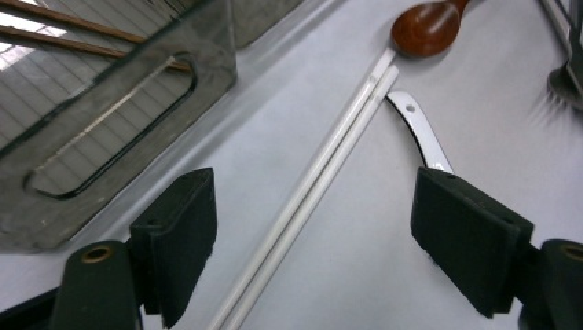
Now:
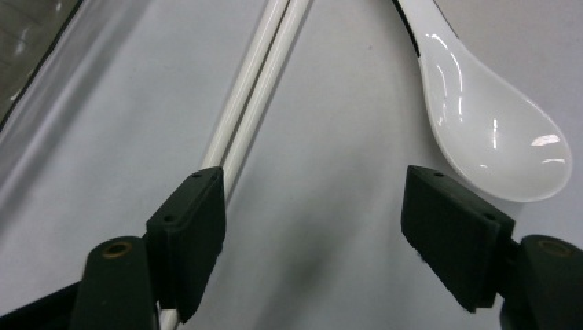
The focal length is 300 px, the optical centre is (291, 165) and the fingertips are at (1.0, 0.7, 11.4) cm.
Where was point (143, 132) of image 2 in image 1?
[236, 192]
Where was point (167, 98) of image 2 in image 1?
[257, 172]
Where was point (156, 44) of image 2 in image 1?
[257, 135]
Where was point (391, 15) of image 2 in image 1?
[412, 149]
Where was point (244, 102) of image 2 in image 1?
[311, 184]
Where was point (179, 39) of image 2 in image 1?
[274, 135]
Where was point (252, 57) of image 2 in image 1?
[324, 153]
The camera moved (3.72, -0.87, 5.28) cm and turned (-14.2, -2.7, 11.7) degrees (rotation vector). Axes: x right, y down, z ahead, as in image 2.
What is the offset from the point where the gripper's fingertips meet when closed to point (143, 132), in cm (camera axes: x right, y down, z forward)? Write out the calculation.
Same point in image 1: (236, 192)
Lens distortion: small
With the camera's turn undone = (236, 192) rotated by (14.2, 2.7, -11.7) degrees = (249, 127)
Parallax in x = 249 - 143 = 106 px
Pixels from centre = 249 - 291 = -42 px
Depth = (focal length * move right - pixels from centre * move ahead) / parallax = (300 * 3.72 - (-42) * 5.28) / 106 = (1116 - (-221.76)) / 106 = 1337.76 / 106 = 12.6 cm
Right of the camera = (x - centre x) * depth / focal length = (143 - 291) * 12.6 / 300 = -6.2 cm
Down from the camera = (y - centre y) * depth / focal length = (132 - 165) * 12.6 / 300 = -1.4 cm
From the fingertips = (right, down, depth) - fingertips = (-6.2, -1.4, 12.6) - (1.0, 0.7, 11.4) = (-7.2, -2.1, 1.2) cm
Between the fingers? no
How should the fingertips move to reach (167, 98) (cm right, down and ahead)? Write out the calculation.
Same point in image 1: (257, 172)
Lens distortion: small
With the camera's turn undone = (257, 172) rotated by (14.2, 2.7, -11.7) degrees = (265, 103)
Parallax in x = 265 - 167 = 98 px
Pixels from centre = 265 - 291 = -26 px
Depth = (focal length * move right - pixels from centre * move ahead) / parallax = (300 * 3.72 - (-26) * 5.28) / 98 = (1116 - (-137.28)) / 98 = 1253.28 / 98 = 12.8 cm
Right of the camera = (x - centre x) * depth / focal length = (167 - 291) * 12.8 / 300 = -5.3 cm
Down from the camera = (y - centre y) * depth / focal length = (98 - 165) * 12.8 / 300 = -2.9 cm
From the fingertips = (right, down, depth) - fingertips = (-5.3, -2.9, 12.8) - (1.0, 0.7, 11.4) = (-6.3, -3.6, 1.4) cm
Between the fingers? no
